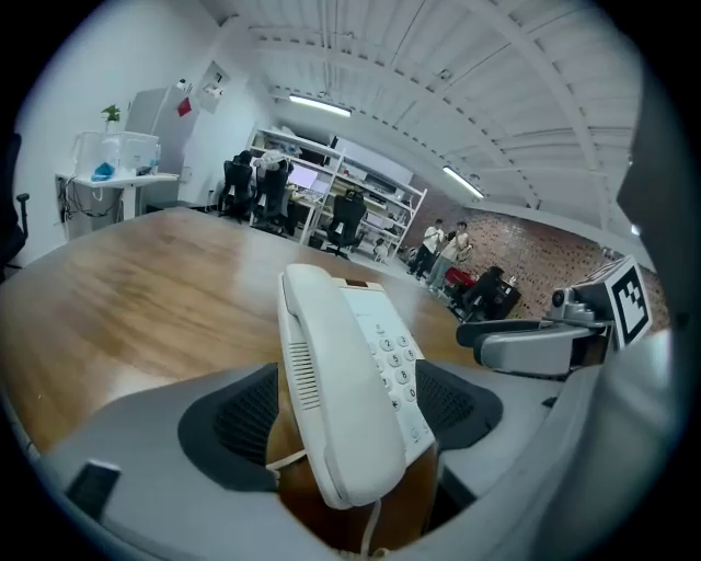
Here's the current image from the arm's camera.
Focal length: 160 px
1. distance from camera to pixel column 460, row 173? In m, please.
3.074
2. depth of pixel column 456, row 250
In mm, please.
2995
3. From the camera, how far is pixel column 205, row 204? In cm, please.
209.3
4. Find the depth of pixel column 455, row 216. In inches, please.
165.9
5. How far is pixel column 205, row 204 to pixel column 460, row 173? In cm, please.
523.9
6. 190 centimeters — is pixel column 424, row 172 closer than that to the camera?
No.
